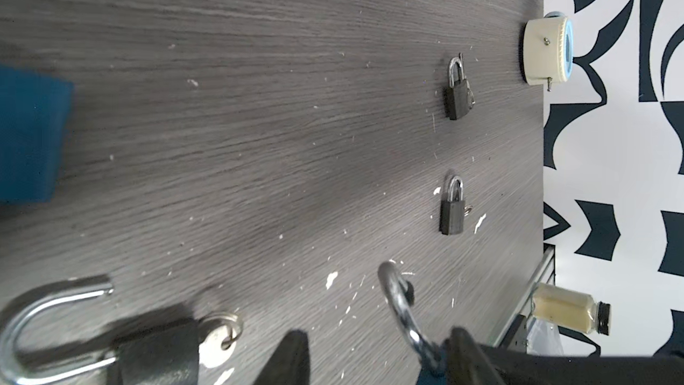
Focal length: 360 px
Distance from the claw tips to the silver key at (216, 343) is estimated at 97 mm.
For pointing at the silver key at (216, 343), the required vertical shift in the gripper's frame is down.
